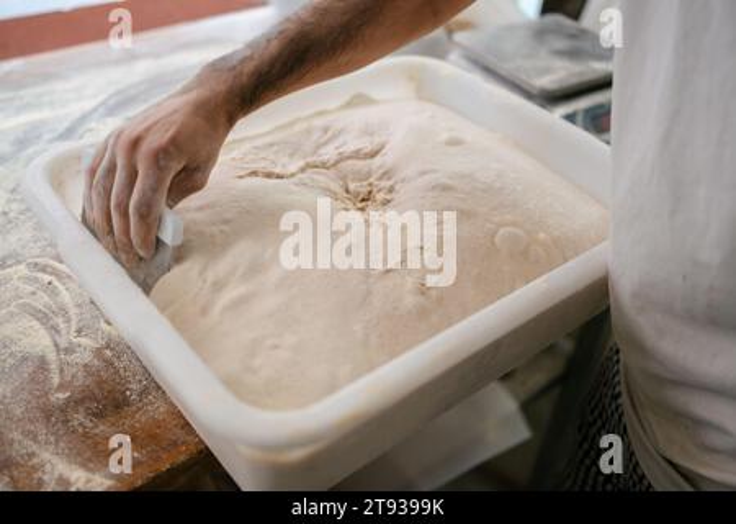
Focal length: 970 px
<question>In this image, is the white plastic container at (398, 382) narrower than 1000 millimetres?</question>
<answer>yes</answer>
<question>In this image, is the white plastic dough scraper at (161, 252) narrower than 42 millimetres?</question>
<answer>no</answer>
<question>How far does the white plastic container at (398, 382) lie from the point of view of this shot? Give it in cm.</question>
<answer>80.4 centimetres</answer>
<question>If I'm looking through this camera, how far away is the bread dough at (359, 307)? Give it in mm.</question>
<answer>908 millimetres</answer>
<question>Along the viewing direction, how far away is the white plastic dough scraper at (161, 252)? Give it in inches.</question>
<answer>36.7 inches</answer>
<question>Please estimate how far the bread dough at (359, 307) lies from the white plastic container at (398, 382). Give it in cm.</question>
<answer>12.3 centimetres</answer>
